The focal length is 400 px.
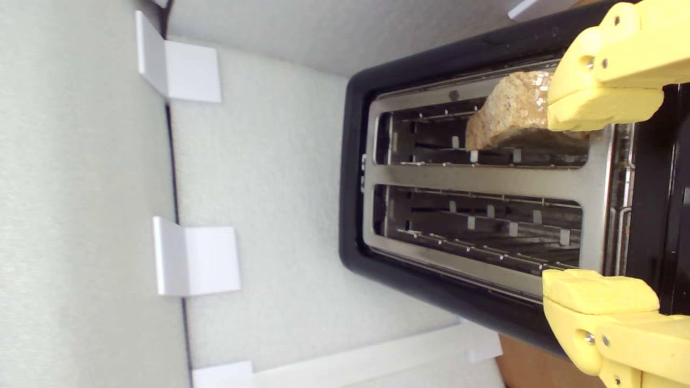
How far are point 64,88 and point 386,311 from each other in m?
0.398

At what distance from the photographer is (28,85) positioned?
27.6 cm

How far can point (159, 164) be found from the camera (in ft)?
1.265

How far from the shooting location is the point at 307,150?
0.492 m

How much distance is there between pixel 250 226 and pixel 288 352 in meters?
0.142

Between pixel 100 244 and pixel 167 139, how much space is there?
5.67 inches

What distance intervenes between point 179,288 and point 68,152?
15.1 cm

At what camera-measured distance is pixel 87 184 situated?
30.2 centimetres

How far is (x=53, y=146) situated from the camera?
283 millimetres

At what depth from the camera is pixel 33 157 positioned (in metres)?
0.268

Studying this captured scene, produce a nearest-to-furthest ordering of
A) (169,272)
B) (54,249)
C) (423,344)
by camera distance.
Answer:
(54,249)
(169,272)
(423,344)

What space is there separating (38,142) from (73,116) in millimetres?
40

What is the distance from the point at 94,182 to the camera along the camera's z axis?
0.307 metres

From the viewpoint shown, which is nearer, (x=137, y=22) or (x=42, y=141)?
(x=42, y=141)

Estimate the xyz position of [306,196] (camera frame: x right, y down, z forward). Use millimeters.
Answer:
(-33, -9, 478)

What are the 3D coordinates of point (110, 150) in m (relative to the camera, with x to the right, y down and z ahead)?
(-0.183, -0.044, 0.330)

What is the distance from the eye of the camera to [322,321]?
0.458m

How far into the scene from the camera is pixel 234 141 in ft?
1.482

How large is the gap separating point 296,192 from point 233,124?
10.5cm

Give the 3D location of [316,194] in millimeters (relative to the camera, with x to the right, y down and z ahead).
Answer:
(-21, -11, 485)

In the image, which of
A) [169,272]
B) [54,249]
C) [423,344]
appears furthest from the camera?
[423,344]

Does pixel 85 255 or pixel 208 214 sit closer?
pixel 85 255
